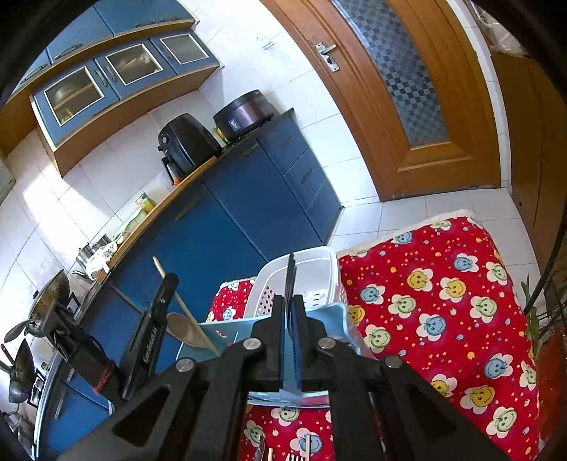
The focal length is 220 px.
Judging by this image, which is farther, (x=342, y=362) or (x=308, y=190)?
(x=308, y=190)

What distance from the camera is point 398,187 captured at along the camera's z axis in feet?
3.86

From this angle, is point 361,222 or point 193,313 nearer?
point 193,313

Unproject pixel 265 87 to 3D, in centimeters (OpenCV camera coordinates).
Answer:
(-11.1, -95.7, 105.6)

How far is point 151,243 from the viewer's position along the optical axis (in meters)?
0.57

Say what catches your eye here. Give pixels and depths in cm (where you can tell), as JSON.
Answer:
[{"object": "thin dark utensil", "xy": [291, 269]}, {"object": "red flowered cloth", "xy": [442, 304], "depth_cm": 21.4}, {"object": "blue bin", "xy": [333, 319], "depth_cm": 16.4}, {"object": "white basket", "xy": [319, 258], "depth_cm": 30.7}]

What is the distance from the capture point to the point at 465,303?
0.19m

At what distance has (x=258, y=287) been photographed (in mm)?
326

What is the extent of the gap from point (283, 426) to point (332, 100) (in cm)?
130.9

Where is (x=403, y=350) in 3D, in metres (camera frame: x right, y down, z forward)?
(0.143, 0.125, 0.210)

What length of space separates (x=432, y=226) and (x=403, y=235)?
53 millimetres

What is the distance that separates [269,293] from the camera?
334mm

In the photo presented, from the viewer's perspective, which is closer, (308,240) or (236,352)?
(236,352)

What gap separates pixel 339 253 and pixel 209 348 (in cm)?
26.4

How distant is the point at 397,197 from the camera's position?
123.6 centimetres

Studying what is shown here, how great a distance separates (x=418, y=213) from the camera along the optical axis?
42.48 inches

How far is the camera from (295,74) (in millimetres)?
928

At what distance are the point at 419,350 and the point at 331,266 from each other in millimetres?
157
